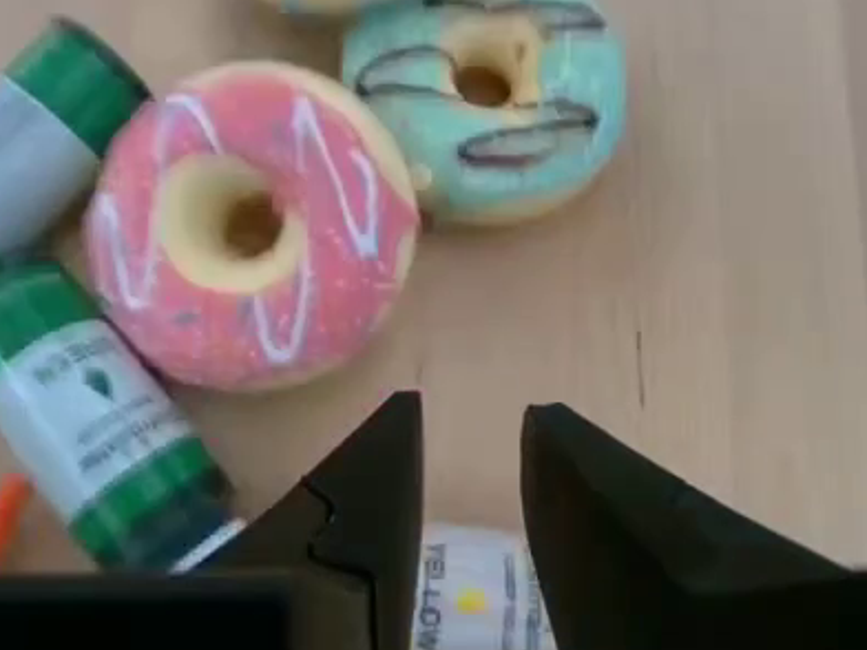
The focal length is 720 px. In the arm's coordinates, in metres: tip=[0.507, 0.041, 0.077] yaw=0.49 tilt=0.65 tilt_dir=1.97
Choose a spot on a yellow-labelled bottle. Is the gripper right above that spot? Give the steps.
Yellow-labelled bottle: pixel (467, 584)
Where the gripper would land: (427, 464)
Error right in the image ≈ 0.006 m
Error up in the image ≈ -0.028 m
Image right, in the arm's axes = (cos(yaw), sin(yaw)) = (cos(0.49), sin(0.49)) = (0.882, 0.471)
Image up, in the arm's axes = (-sin(yaw), cos(yaw)) = (-0.471, 0.882)
Move = error right · image right + error up · image up = 0.006 · (0.882, 0.471) + (-0.028) · (-0.471, 0.882) = (0.018, -0.022) m
Target = tip + move = (0.507, 0.041) + (0.018, -0.022) = (0.525, 0.019) m
Distance to move = √(0.018² + (-0.022)²) = 0.028 m
Lined up (within 0.02 m)? 0.028 ≥ 0.02, so no
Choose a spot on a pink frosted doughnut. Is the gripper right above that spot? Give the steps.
Pink frosted doughnut: pixel (251, 224)
Where the gripper would land: (427, 464)
Error right in the image ≈ -0.047 m
Error up in the image ≈ 0.058 m
Image right, in the arm's axes = (cos(yaw), sin(yaw)) = (cos(0.49), sin(0.49)) = (0.882, 0.471)
Image up, in the arm's axes = (-sin(yaw), cos(yaw)) = (-0.471, 0.882)
Move = error right · image right + error up · image up = -0.047 · (0.882, 0.471) + 0.058 · (-0.471, 0.882) = (-0.069, 0.029) m
Target = tip + move = (0.507, 0.041) + (-0.069, 0.029) = (0.438, 0.070) m
Distance to move = √((-0.069)² + 0.029²) = 0.075 m
Lined up (within 0.02 m)? 0.075 ≥ 0.02, so no
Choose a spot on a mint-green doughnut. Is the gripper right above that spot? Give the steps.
Mint-green doughnut: pixel (483, 87)
Where the gripper would land: (427, 464)
Error right in the image ≈ 0.016 m
Error up in the image ≈ 0.108 m
Image right, in the arm's axes = (cos(yaw), sin(yaw)) = (cos(0.49), sin(0.49)) = (0.882, 0.471)
Image up, in the arm's axes = (-sin(yaw), cos(yaw)) = (-0.471, 0.882)
Move = error right · image right + error up · image up = 0.016 · (0.882, 0.471) + 0.108 · (-0.471, 0.882) = (-0.037, 0.103) m
Target = tip + move = (0.507, 0.041) + (-0.037, 0.103) = (0.470, 0.144) m
Distance to move = √((-0.037)² + 0.103²) = 0.109 m
Lined up (within 0.02 m)? 0.109 ≥ 0.02, so no
